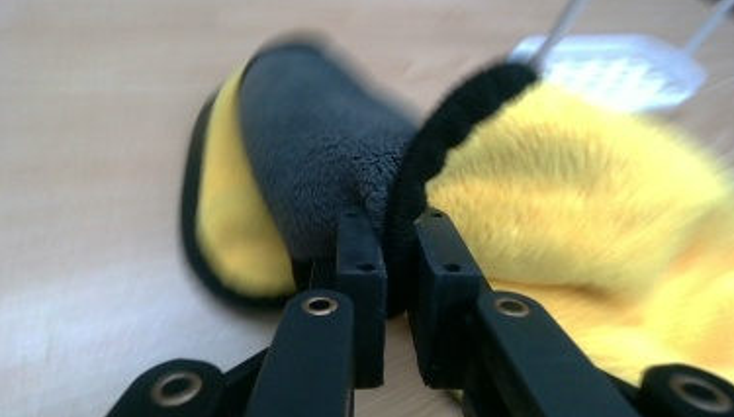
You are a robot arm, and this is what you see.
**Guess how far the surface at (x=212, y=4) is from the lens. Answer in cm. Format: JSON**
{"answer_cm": 29.8}

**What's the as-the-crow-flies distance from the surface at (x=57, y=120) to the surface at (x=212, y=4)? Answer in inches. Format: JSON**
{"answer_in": 5.8}

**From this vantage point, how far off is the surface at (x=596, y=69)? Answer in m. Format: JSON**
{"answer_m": 0.346}

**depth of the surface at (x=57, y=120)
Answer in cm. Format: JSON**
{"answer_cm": 20.1}

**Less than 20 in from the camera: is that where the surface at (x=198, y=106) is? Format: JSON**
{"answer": true}

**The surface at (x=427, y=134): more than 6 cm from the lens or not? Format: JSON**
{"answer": true}

